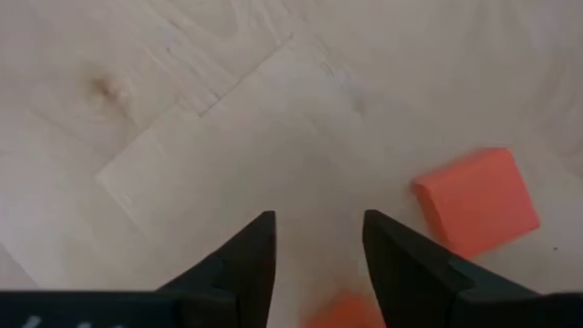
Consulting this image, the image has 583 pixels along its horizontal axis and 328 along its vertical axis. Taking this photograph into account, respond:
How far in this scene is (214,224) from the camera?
0.12m

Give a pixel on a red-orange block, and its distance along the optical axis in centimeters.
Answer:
(346,323), 12.5 centimeters

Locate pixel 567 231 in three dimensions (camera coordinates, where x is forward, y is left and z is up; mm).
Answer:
(124, -104, -25)

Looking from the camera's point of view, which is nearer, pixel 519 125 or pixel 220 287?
pixel 220 287

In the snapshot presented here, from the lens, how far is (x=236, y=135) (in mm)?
121

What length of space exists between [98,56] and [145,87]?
0.02 metres

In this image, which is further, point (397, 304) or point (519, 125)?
point (519, 125)

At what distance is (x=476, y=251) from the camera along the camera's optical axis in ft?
0.36

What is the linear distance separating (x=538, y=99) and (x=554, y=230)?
5.0cm

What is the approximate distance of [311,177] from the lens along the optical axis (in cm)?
12.2

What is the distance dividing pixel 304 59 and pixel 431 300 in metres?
0.09

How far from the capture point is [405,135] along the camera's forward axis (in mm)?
122

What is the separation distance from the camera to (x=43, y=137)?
0.12 metres

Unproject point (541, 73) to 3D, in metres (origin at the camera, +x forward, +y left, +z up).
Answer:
(0.120, -0.091, 0.033)

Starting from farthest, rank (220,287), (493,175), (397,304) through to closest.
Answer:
(493,175), (397,304), (220,287)

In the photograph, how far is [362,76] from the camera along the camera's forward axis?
12.0 centimetres

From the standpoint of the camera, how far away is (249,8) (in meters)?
0.12

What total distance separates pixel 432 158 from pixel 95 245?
0.13m
